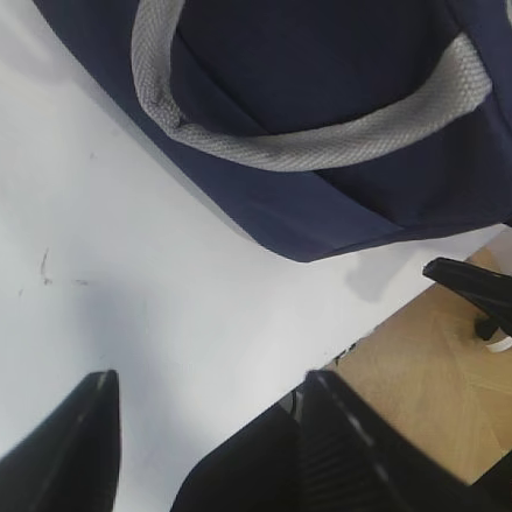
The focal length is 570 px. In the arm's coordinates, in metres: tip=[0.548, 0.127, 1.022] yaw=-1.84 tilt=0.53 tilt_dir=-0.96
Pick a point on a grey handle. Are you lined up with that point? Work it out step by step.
Grey handle: pixel (460, 84)
Going straight down, the gripper lands at: (66, 325)
Error right in the picture ≈ 0.081 m
Error up in the picture ≈ 0.085 m
Picture right, in the arm's axes = (cos(yaw), sin(yaw)) = (cos(-1.84), sin(-1.84)) = (-0.266, -0.964)
Picture up, in the arm's axes = (-sin(yaw), cos(yaw)) = (0.964, -0.266)
Move = error right × picture right + error up × picture up = 0.081 × (-0.266, -0.964) + 0.085 × (0.964, -0.266) = (0.060, -0.101) m
New position = tip + move = (0.548, 0.127) + (0.060, -0.101) = (0.608, 0.026) m
Distance to move = √(0.060² + (-0.101)²) = 0.117 m
Lined up (within 0.02 m)? 0.117 ≥ 0.02, so no
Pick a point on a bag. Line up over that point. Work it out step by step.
Bag: pixel (343, 125)
Going straight down, the gripper lands at: (66, 325)
Error right in the picture ≈ 0.076 m
Error up in the picture ≈ 0.085 m
Picture right, in the arm's axes = (cos(yaw), sin(yaw)) = (cos(-1.84), sin(-1.84)) = (-0.266, -0.964)
Picture up, in the arm's axes = (-sin(yaw), cos(yaw)) = (0.964, -0.266)
Move = error right × picture right + error up × picture up = 0.076 × (-0.266, -0.964) + 0.085 × (0.964, -0.266) = (0.062, -0.096) m
New position = tip + move = (0.548, 0.127) + (0.062, -0.096) = (0.610, 0.031) m
Distance to move = √(0.062² + (-0.096)²) = 0.114 m
Lined up before moving (within 0.02 m)? 0.114 ≥ 0.02, so no
